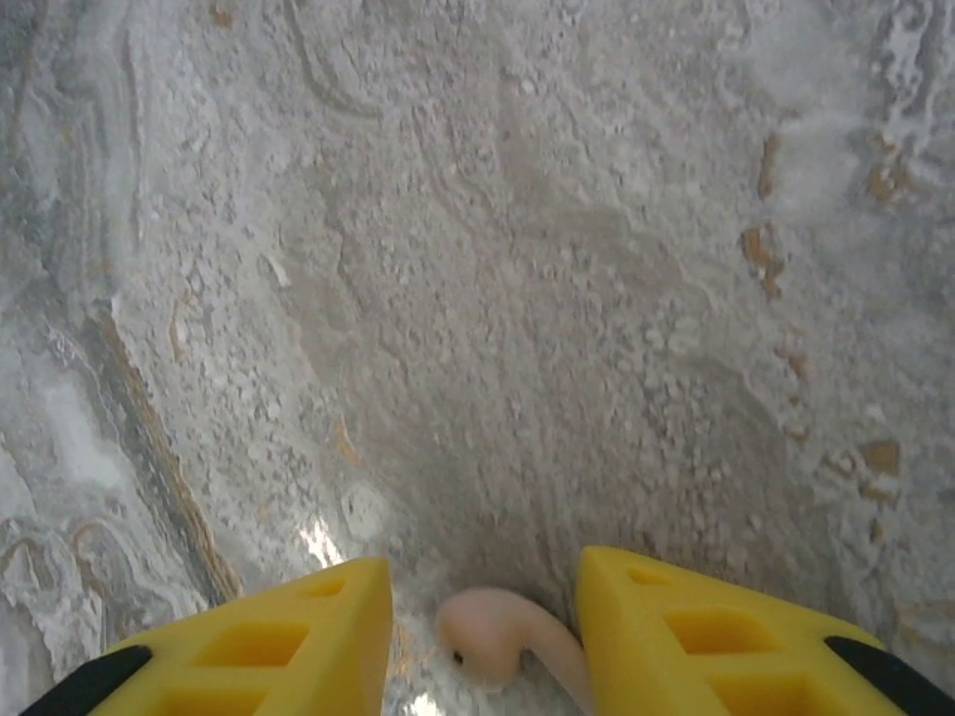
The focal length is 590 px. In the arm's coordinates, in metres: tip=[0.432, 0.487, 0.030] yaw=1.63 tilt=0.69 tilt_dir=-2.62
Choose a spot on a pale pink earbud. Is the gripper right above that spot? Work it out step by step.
Pale pink earbud: pixel (485, 625)
Where the gripper would land: (495, 573)
Offset right in the picture ≈ 0.001 m
Offset up in the picture ≈ -0.006 m
Picture right, in the arm's axes = (cos(yaw), sin(yaw)) = (cos(1.63), sin(1.63)) = (-0.059, 0.998)
Picture up, in the arm's axes = (-sin(yaw), cos(yaw)) = (-0.998, -0.059)
Move = offset right · picture right + offset up · picture up = 0.001 · (-0.059, 0.998) + (-0.006) · (-0.998, -0.059) = (0.006, 0.001) m
New position = tip + move = (0.432, 0.487) + (0.006, 0.001) = (0.438, 0.488) m
Length of the move = √(0.006² + 0.001²) = 0.006 m
Lined up (within 0.02 m)? 0.006 < 0.02, so yes
